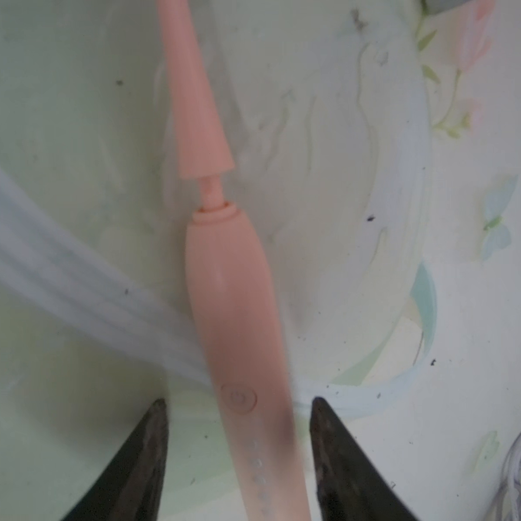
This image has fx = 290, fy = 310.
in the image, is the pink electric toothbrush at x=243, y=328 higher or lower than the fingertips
higher
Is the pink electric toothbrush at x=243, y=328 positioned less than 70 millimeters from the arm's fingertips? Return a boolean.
true
